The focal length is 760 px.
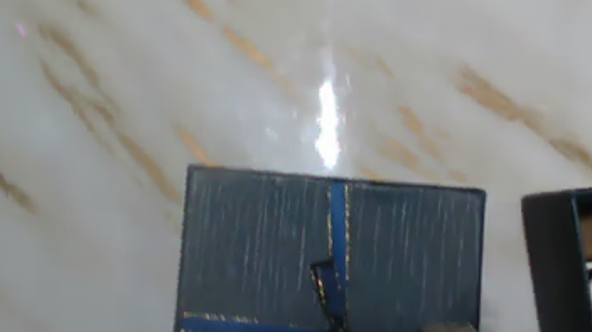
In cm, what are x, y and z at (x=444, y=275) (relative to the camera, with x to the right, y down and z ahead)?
(7.3, 5.4, 37.3)

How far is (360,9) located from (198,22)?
0.291 ft

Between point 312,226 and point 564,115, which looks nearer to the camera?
point 312,226

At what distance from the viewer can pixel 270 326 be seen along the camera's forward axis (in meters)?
0.371

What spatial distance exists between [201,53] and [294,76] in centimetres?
5.2

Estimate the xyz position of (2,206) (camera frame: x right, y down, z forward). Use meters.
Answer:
(-0.154, 0.021, 0.406)

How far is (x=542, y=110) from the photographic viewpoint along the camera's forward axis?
1.371 feet

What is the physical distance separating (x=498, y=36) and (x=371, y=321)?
0.567 feet

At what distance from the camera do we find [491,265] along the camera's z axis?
410mm

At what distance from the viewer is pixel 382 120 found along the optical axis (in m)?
0.415

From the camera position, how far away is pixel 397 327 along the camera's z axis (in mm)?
371

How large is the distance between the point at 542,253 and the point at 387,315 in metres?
0.089

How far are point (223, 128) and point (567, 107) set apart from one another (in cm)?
19.0

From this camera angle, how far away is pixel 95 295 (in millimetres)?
404

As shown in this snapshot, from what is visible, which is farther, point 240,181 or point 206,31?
point 206,31

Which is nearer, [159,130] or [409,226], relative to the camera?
[409,226]

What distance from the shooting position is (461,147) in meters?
0.415

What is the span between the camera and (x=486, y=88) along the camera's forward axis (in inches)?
16.45

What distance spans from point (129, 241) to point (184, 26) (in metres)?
0.120

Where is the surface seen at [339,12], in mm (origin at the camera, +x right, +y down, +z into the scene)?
(24, -84, 419)

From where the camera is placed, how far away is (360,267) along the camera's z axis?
374 mm
